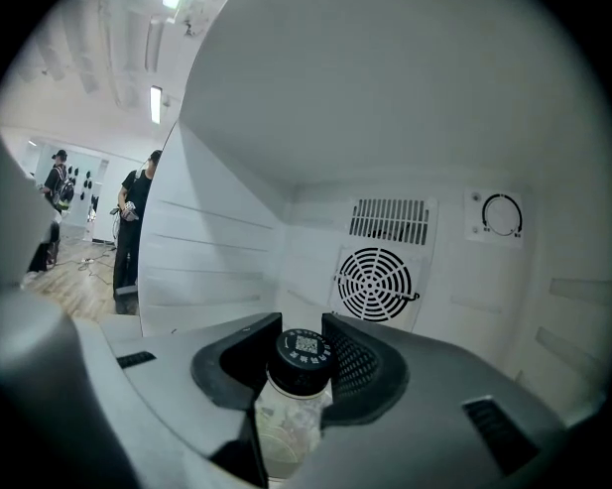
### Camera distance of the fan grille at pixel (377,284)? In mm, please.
Its depth is about 147 mm.

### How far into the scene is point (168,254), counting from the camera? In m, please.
About 0.15 m.

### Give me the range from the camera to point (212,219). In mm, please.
Looks like 182 mm.

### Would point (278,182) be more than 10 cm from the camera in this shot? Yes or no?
Yes.

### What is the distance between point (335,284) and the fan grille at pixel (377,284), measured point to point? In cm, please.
I get 6 cm.

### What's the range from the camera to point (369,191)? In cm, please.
Close to 17 cm.

